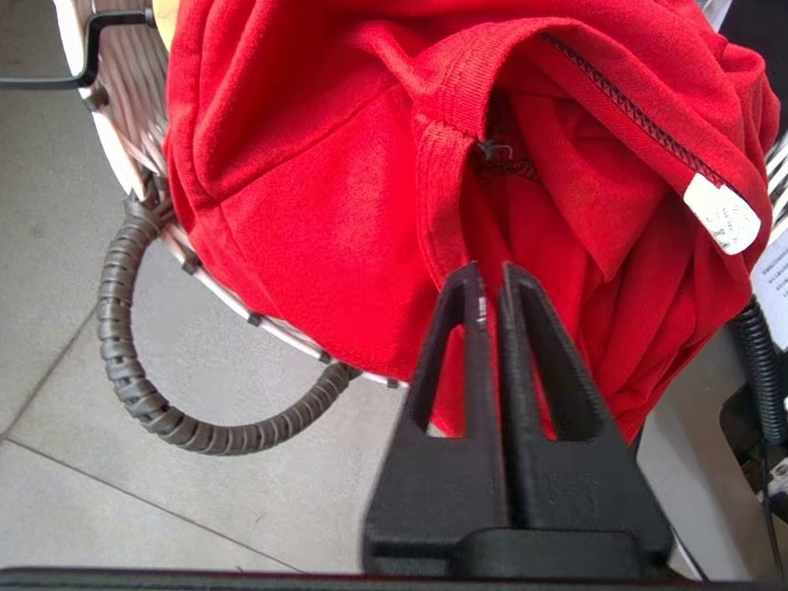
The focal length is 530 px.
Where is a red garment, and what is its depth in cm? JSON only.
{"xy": [348, 190], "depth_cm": 16.5}
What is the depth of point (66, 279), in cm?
54.7
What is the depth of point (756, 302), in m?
0.362
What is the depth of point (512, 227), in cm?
17.9
